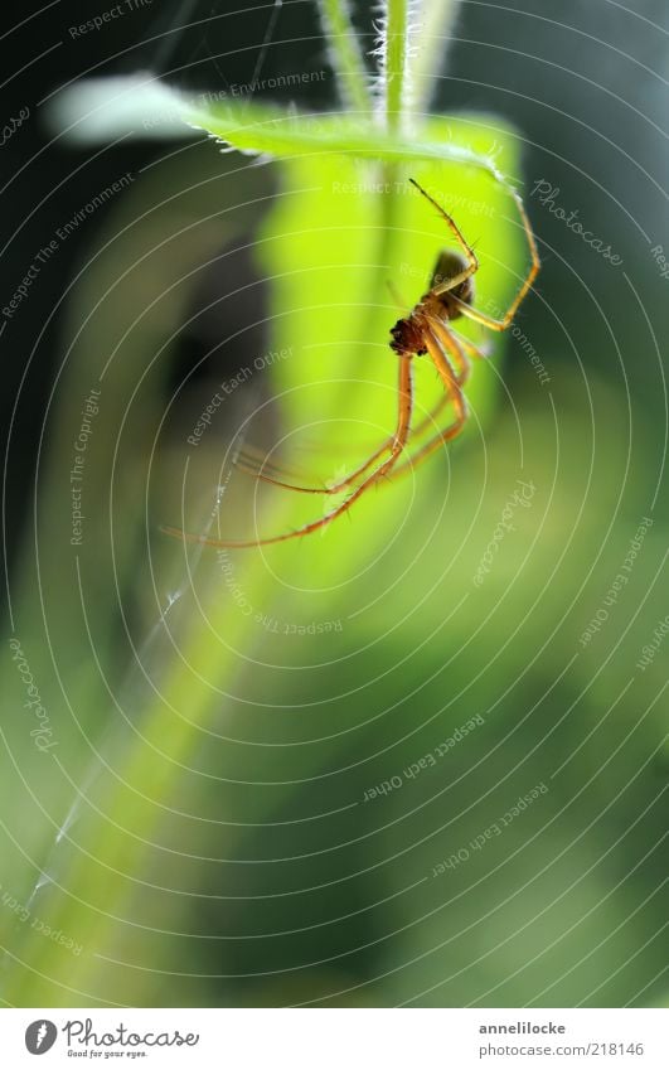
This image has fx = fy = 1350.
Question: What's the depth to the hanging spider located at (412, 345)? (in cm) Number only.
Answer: 6.5

